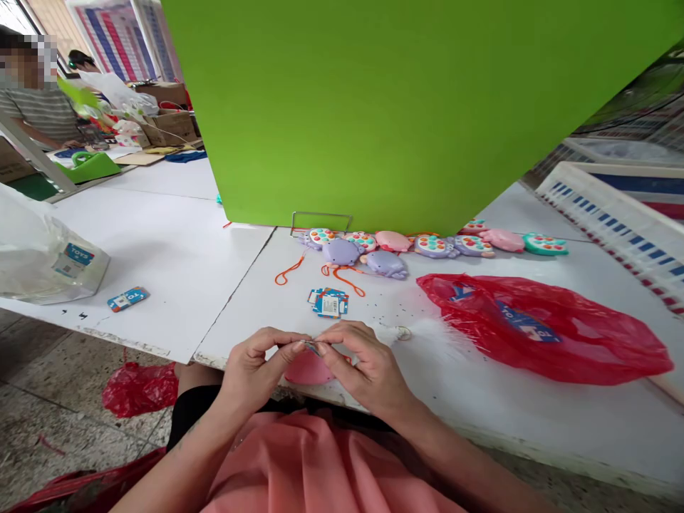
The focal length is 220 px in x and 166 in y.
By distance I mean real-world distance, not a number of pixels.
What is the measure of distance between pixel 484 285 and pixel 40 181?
5.606ft

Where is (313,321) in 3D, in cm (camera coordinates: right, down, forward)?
(-5.2, 15.4, 40.1)

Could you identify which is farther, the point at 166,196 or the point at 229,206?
the point at 166,196

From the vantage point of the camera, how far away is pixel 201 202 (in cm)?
67.8

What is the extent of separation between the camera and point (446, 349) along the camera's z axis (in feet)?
1.415

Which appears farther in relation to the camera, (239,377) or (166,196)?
(166,196)

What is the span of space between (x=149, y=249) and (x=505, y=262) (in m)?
0.869

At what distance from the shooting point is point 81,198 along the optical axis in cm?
55.3

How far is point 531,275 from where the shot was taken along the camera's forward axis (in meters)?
0.624

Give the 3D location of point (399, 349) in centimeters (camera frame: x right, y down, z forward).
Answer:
(8.5, 20.0, 40.5)

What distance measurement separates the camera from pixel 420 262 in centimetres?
59.2

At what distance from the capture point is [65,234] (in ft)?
1.013

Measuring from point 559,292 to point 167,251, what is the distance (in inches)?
30.05

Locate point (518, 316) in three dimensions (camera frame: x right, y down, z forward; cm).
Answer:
(30.1, 14.3, 51.6)

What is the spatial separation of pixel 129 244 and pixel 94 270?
144 mm

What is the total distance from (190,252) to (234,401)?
1.481 feet

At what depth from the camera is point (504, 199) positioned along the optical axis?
0.922m

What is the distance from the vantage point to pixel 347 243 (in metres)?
0.533

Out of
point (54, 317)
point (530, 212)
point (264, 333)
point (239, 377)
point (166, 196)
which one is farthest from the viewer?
point (530, 212)

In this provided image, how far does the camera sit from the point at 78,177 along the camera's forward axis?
59.4cm

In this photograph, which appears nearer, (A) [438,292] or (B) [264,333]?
(B) [264,333]

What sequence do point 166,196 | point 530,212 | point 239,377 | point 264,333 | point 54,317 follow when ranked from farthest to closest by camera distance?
point 530,212 → point 166,196 → point 54,317 → point 264,333 → point 239,377

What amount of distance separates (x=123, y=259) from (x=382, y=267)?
0.613 meters
